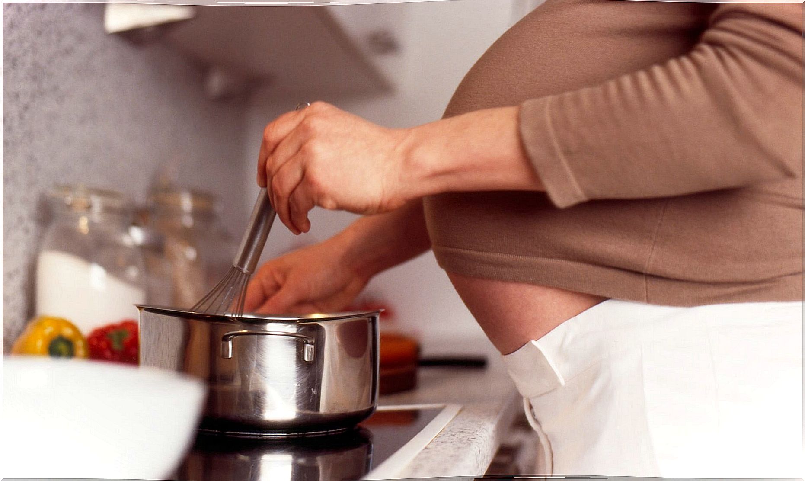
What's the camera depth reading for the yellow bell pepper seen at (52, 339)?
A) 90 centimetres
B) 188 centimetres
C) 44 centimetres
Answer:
A) 90 centimetres
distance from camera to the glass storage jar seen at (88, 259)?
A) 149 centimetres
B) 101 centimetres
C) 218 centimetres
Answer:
B) 101 centimetres
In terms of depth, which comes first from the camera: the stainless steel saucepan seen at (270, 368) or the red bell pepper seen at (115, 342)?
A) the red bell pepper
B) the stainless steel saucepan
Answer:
B) the stainless steel saucepan
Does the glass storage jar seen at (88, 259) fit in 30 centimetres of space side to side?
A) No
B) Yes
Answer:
B) Yes
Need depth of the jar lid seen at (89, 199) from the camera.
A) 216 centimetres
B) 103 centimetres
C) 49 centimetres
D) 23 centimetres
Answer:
B) 103 centimetres
